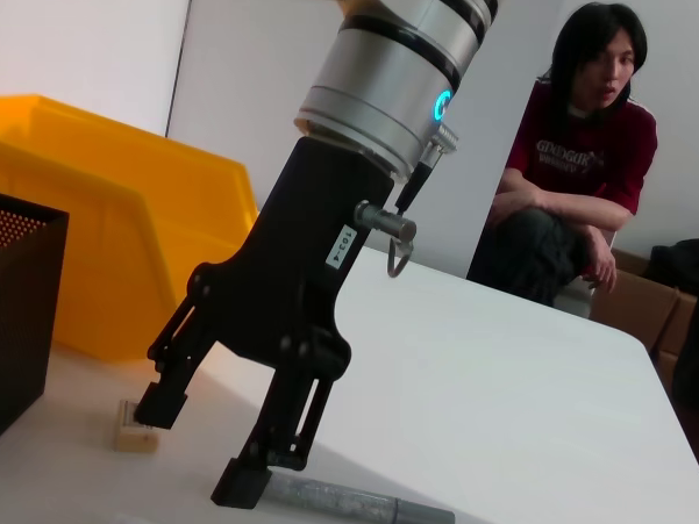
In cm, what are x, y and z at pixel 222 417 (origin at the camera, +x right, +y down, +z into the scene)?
(-7.7, 9.5, 42.8)

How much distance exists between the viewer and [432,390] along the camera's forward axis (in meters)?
0.534

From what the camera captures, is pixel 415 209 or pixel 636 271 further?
pixel 636 271

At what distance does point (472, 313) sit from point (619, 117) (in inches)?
48.23

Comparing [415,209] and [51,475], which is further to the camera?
[415,209]

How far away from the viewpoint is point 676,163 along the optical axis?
2804 millimetres

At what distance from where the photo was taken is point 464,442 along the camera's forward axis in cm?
47.7

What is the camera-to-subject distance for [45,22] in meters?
0.582

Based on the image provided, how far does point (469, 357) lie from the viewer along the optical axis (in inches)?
24.00

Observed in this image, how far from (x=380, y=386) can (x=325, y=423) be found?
0.078 metres

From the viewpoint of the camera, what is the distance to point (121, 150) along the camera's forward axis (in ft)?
1.771

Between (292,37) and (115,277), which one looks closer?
(115,277)

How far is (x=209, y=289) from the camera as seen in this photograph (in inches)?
11.71

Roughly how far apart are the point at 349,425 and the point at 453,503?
0.083 m

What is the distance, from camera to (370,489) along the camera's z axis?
0.399m

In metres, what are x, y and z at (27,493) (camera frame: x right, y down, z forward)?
(-0.149, 0.107, 0.328)

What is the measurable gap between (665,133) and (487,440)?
2.625m

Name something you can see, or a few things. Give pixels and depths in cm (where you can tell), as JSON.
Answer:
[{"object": "person", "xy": [564, 174], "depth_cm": 183.3}, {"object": "tan eraser", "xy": [135, 429]}]
